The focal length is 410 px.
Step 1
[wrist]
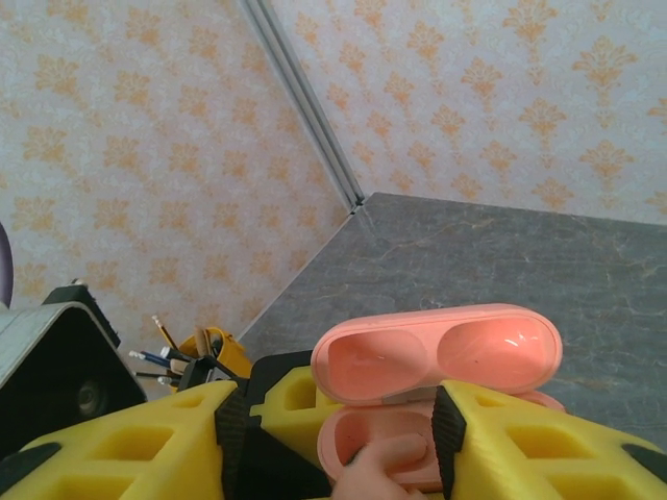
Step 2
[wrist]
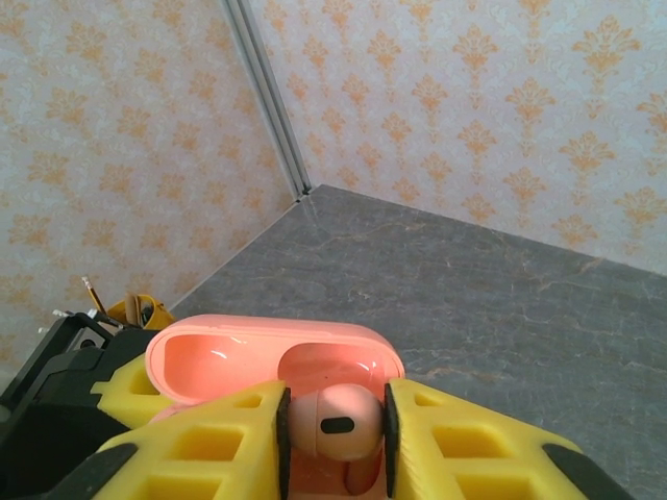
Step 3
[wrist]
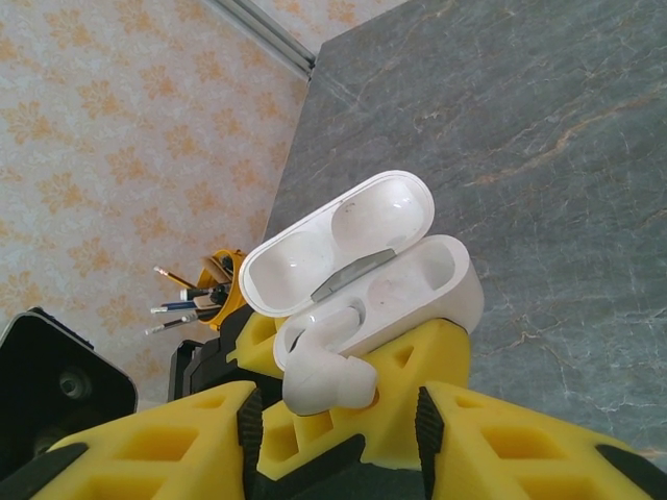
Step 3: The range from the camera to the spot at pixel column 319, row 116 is 681 millimeters.
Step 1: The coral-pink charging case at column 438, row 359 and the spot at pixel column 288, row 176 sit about 746 millimeters from each other.
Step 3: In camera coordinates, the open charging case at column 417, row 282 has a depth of 108 millimeters.
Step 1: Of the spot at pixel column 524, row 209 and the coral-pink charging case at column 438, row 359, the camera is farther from the spot at pixel column 524, row 209.
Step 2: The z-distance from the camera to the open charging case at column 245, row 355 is 97 millimeters.
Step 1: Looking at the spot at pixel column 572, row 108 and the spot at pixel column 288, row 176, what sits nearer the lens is the spot at pixel column 572, row 108.
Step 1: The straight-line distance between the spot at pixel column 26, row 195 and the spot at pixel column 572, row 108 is 710 millimeters.
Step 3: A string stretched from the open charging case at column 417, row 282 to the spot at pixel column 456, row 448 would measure 49 millimeters.
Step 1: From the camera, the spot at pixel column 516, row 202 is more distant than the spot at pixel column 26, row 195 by 114 millimeters.
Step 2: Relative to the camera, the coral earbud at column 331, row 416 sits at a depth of 83 millimeters.
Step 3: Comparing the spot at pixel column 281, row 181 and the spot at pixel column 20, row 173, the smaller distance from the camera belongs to the spot at pixel column 20, row 173.
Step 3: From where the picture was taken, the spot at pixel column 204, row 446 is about 63 millimeters away.
